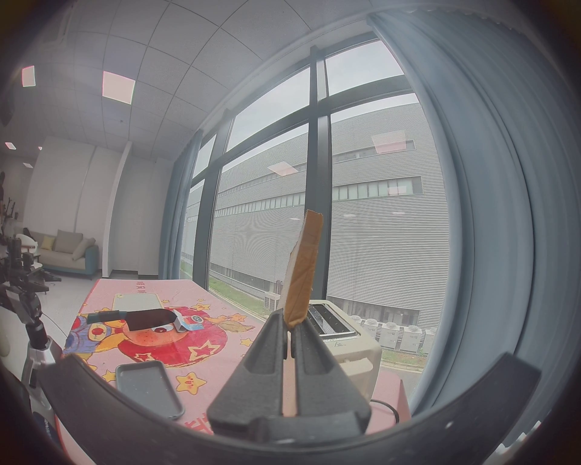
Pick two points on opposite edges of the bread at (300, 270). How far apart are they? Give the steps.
Real size ≈ 7.2 cm
Edge pixels: (289, 329), (312, 210)
Size in the image = √((312 − 289)² + (329 − 210)²) = 121 px
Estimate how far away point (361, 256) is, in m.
0.655
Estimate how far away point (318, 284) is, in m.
0.735
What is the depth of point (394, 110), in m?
0.586
